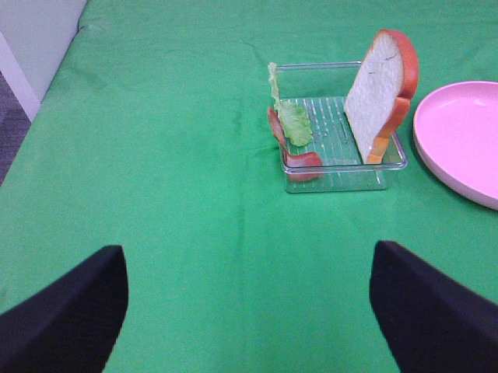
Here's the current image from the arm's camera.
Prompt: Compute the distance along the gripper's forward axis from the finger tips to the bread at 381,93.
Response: about 0.324m

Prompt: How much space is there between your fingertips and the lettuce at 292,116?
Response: about 0.420m

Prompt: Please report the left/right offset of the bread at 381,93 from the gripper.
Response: right: 0.153m

